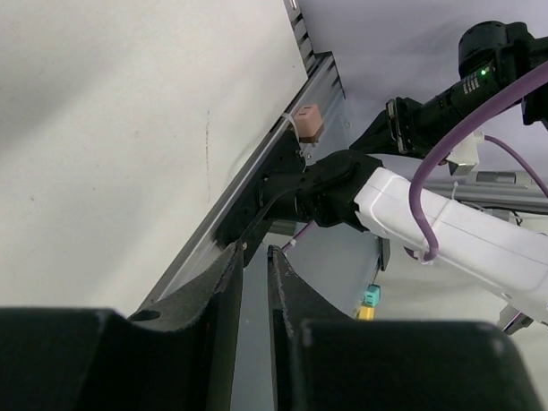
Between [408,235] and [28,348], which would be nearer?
[28,348]

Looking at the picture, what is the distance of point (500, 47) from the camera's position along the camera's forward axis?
0.38 metres

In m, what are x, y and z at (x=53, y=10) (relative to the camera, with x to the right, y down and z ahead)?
(-0.156, -0.138, 0.245)

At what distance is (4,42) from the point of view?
22.4 centimetres

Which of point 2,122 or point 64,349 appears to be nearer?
point 64,349

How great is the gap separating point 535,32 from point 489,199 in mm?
280

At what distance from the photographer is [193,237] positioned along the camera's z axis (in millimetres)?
377

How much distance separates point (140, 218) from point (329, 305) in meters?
0.27

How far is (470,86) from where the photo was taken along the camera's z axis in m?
0.39

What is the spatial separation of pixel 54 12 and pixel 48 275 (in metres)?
0.19

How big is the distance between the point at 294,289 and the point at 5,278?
23.7cm

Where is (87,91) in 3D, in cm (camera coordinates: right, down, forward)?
(-14.5, -8.9, 27.0)

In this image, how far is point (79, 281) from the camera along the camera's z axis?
10.90 inches

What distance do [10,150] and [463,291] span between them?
3.924 ft

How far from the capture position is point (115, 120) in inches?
11.47

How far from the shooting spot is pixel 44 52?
0.24 metres

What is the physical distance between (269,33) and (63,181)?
32.1 cm

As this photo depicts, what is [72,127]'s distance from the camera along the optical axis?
262mm

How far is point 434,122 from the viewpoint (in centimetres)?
43.0

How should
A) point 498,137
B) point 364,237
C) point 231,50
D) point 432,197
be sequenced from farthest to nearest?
point 364,237 > point 498,137 > point 231,50 > point 432,197

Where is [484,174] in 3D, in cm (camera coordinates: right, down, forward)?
(39.5, -5.9, 65.7)

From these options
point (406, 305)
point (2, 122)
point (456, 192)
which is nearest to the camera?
point (2, 122)

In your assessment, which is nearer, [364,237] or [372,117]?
[372,117]
